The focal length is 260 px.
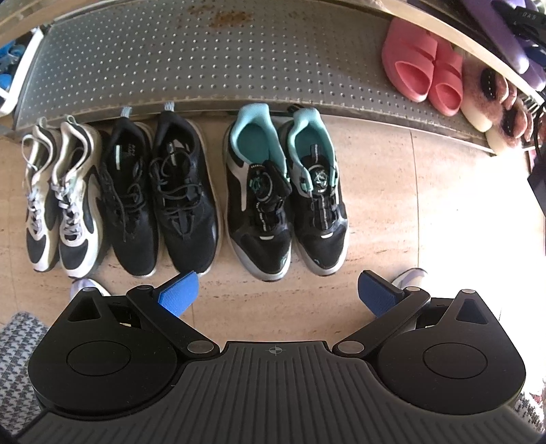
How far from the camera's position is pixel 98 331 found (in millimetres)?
58

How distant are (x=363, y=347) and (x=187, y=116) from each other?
0.413 metres

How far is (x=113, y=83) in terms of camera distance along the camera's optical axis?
0.322 meters

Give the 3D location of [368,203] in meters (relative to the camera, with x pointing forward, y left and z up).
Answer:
(0.457, -0.167, 0.023)

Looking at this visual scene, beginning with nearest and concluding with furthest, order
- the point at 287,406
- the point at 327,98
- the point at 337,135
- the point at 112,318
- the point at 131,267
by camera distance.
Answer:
the point at 287,406 → the point at 112,318 → the point at 131,267 → the point at 327,98 → the point at 337,135

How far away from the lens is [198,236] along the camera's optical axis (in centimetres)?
35.1

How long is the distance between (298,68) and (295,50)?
4.3 centimetres

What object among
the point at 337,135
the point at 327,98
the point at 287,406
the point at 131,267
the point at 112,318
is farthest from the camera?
the point at 337,135

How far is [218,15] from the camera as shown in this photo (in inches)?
14.00

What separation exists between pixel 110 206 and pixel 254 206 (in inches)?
8.41

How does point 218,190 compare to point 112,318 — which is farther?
point 218,190

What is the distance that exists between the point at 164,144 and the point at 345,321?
432 millimetres

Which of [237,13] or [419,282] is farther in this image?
[419,282]

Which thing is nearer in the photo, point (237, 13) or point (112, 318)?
point (112, 318)

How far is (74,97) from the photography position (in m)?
0.306

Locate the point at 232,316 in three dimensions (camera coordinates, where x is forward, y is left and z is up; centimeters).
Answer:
(40.4, 7.8, -17.2)

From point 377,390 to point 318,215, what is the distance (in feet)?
1.066

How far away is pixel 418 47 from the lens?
0.363 meters

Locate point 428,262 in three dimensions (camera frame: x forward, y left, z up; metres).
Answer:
(0.487, -0.331, -0.104)

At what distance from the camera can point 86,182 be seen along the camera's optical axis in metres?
0.299

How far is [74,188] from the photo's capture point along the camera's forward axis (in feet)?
0.931

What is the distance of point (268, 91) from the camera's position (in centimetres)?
37.3

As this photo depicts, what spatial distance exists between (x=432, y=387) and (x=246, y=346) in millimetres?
50
